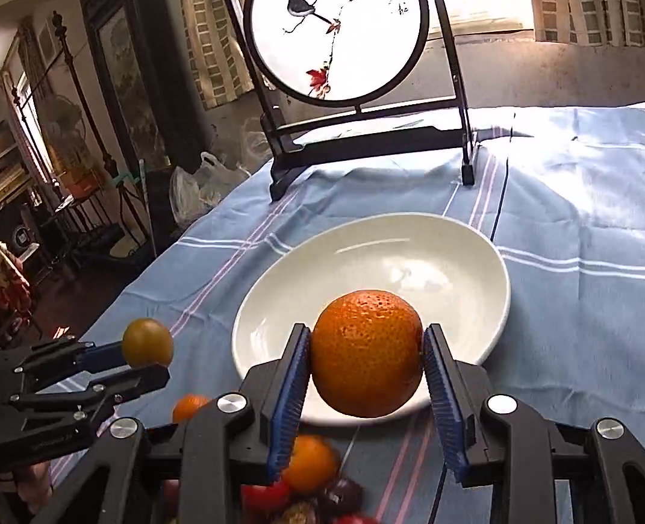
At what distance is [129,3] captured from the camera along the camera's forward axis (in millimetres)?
1239

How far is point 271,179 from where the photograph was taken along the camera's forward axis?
72.7 cm

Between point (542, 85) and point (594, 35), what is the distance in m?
0.31

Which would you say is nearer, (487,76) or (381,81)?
(381,81)

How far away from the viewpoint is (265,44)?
54.4 centimetres

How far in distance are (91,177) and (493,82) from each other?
2.73m

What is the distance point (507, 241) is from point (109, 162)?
236.3cm

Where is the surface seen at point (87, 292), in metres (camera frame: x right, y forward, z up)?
(-1.864, 2.499, -0.262)

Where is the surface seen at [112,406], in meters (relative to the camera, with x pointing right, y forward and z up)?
(-0.126, 0.182, -0.086)

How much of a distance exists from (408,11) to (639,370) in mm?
534

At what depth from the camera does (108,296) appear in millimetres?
2287

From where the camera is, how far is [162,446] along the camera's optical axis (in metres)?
0.07

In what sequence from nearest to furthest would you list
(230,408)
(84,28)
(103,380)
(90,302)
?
1. (230,408)
2. (103,380)
3. (84,28)
4. (90,302)

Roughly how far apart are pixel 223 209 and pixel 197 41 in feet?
2.96

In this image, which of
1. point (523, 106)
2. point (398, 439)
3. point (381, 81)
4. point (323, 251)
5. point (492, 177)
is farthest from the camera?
point (523, 106)

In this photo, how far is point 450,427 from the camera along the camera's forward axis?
0.245ft

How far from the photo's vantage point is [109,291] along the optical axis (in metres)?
2.33

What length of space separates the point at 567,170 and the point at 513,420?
0.49 m

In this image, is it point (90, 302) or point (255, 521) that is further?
point (90, 302)

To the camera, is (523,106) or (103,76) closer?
(523,106)

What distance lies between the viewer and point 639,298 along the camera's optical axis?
235mm

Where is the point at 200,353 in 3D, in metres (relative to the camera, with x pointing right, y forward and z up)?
(-0.135, 0.381, -0.100)

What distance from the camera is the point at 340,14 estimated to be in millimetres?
480
